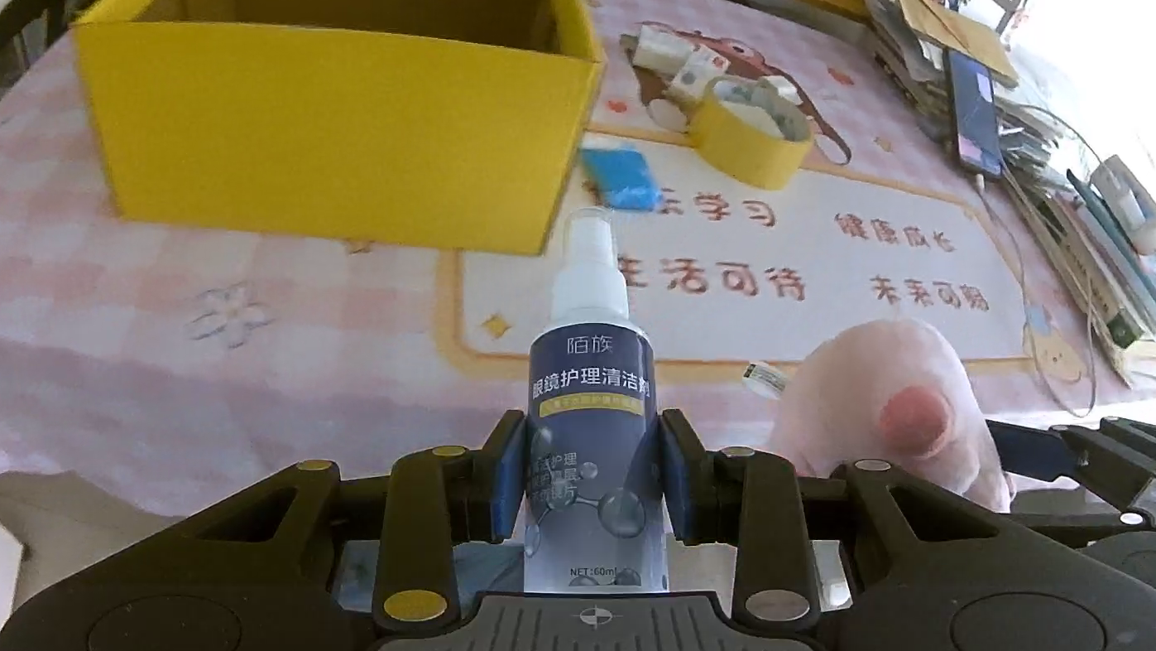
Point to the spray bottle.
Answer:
x=592, y=366
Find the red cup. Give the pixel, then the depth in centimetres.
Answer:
There isn't a red cup in this view.
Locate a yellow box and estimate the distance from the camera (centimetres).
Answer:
x=332, y=134, 25 cm
